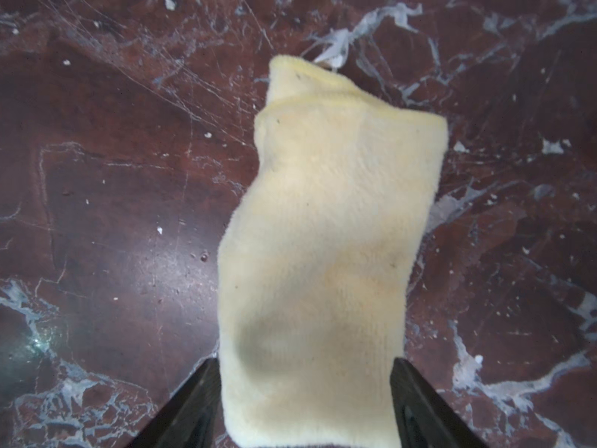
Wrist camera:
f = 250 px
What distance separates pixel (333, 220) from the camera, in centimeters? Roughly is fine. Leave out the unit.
10
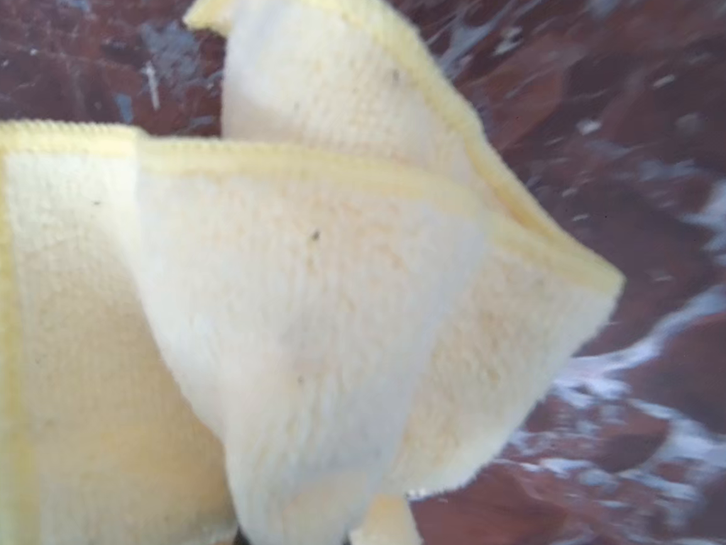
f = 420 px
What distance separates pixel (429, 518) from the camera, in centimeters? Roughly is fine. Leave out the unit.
20
